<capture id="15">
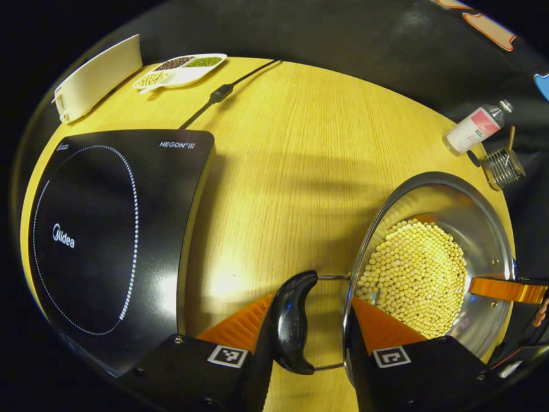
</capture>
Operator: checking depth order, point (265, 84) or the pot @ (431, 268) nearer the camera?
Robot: pot @ (431, 268)
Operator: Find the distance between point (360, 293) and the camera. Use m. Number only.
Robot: 0.160
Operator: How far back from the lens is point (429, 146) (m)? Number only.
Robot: 0.263
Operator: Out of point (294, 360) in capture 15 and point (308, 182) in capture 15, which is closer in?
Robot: point (294, 360) in capture 15
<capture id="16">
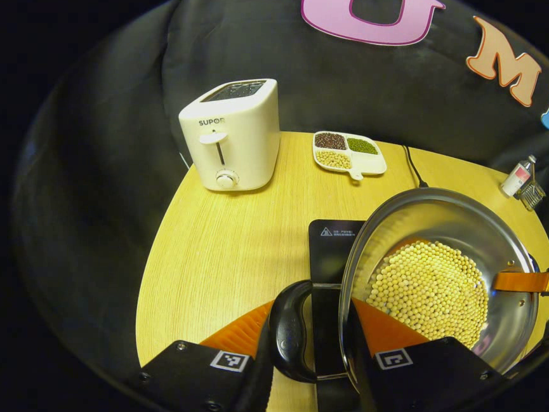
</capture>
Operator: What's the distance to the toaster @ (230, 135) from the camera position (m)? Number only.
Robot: 0.244
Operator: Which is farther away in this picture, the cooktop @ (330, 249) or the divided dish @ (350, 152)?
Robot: divided dish
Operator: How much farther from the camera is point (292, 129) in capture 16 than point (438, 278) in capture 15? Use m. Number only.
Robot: 0.300
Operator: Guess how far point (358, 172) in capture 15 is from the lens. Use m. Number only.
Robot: 0.221
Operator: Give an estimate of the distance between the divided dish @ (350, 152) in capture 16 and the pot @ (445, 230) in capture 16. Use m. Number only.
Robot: 0.266
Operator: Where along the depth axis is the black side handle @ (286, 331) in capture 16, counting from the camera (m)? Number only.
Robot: 0.099
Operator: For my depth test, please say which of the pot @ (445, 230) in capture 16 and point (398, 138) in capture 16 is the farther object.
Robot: point (398, 138) in capture 16
